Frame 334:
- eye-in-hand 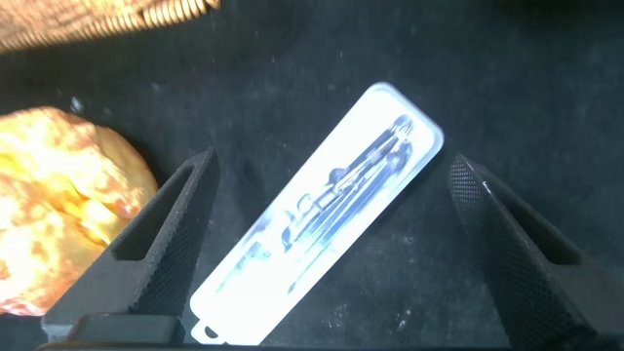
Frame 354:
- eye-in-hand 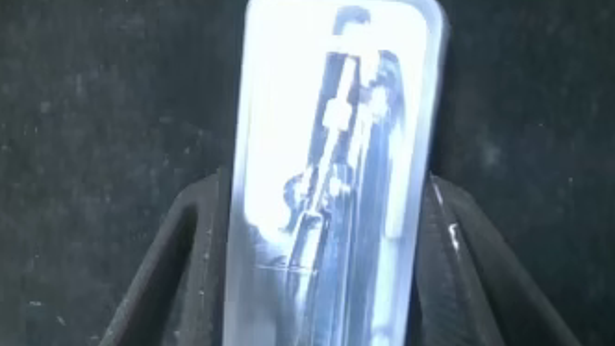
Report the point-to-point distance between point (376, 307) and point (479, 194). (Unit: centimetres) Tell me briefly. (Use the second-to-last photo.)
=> The distance of point (376, 307) from point (479, 194) is about 6.7 cm.
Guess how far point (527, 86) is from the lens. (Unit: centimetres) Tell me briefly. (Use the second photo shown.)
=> Point (527, 86) has a depth from the camera of 11.6 cm.
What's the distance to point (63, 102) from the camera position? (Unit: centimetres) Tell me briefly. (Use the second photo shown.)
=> Along the camera's viewing axis, point (63, 102) is 11.7 cm out.
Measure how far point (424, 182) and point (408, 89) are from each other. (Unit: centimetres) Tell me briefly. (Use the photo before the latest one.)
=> The real-world distance between point (424, 182) and point (408, 89) is approximately 3.8 cm.
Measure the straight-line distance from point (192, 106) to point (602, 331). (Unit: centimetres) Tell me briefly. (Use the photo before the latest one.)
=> Between point (192, 106) and point (602, 331), the distance is 14.3 cm.
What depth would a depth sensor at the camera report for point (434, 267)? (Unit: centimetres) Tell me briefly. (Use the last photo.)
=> Point (434, 267) has a depth from the camera of 10.5 cm.
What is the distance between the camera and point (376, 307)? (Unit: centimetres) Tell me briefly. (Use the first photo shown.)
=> From where the picture was taken, point (376, 307) is about 13.8 cm away.
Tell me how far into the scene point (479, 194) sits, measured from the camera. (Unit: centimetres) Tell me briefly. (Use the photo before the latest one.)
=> From the lens, point (479, 194) is about 10.3 cm away.
